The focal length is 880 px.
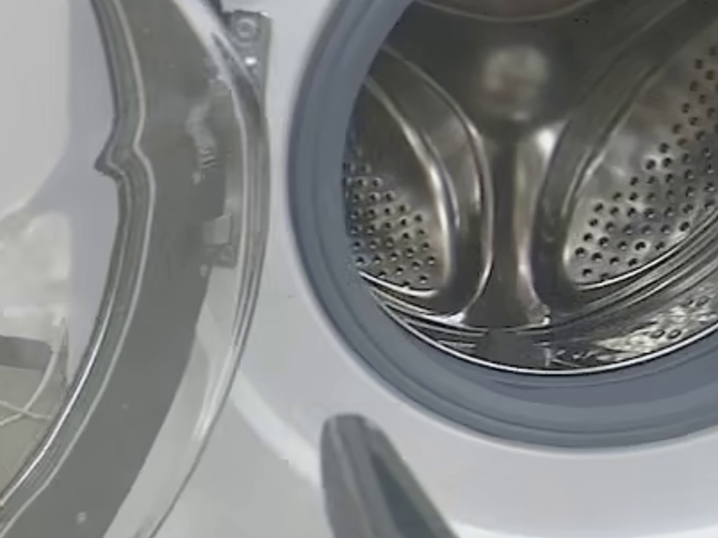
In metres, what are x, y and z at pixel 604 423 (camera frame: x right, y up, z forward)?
(0.147, -0.096, 0.569)

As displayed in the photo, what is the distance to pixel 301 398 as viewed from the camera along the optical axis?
57.1 centimetres

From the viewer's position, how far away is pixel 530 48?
2.740 ft

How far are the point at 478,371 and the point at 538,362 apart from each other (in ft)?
0.144

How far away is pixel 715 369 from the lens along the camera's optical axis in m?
0.570

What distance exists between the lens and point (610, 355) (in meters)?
0.610

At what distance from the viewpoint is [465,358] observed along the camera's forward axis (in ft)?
1.939

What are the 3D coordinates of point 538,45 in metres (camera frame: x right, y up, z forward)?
(0.147, 0.188, 0.828)

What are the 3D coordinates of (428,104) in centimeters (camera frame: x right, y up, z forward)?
(5.8, 14.9, 86.3)

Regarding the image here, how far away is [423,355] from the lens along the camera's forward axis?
0.568 metres

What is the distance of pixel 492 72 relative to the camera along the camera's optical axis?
0.856m

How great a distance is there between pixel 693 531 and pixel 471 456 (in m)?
0.145

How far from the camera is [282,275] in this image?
542mm

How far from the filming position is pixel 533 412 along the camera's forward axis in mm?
571
